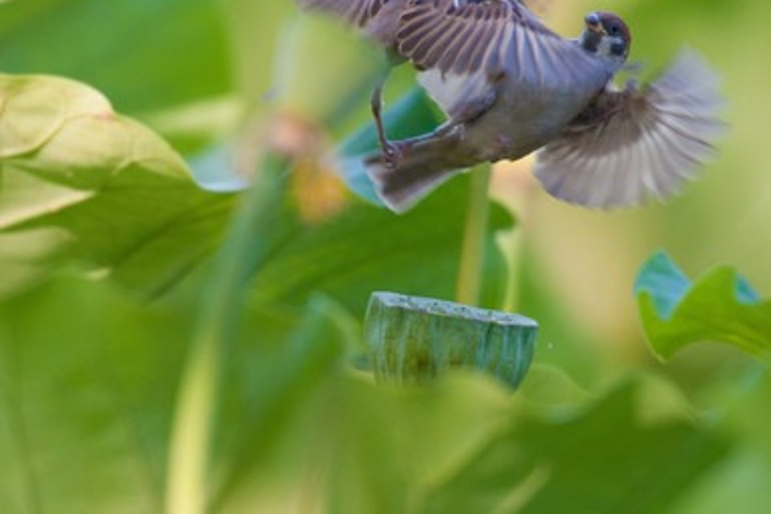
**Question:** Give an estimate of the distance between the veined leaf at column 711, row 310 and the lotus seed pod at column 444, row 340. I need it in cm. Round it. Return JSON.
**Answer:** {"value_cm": 19}

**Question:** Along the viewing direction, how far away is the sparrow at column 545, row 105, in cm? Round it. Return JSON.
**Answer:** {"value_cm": 127}

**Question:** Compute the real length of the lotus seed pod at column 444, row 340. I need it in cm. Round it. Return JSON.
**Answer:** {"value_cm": 8}

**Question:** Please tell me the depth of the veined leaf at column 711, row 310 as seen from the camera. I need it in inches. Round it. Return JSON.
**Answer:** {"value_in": 52}

